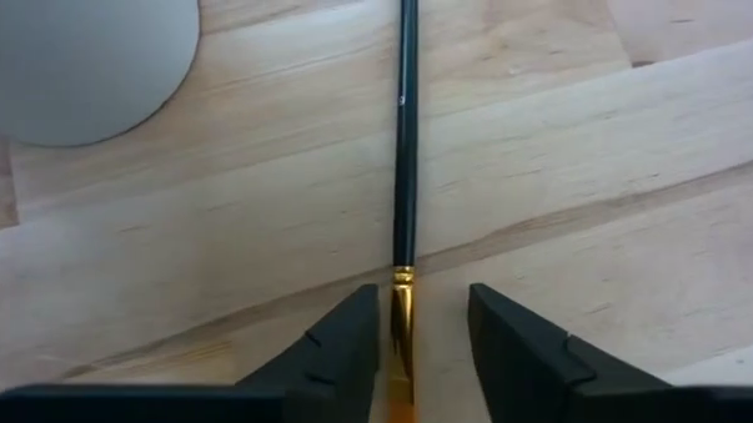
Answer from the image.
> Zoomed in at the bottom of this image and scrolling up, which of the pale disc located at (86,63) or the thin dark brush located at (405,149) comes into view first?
the thin dark brush
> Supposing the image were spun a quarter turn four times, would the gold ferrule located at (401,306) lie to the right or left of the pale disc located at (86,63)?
right
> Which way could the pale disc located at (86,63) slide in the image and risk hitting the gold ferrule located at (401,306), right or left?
right
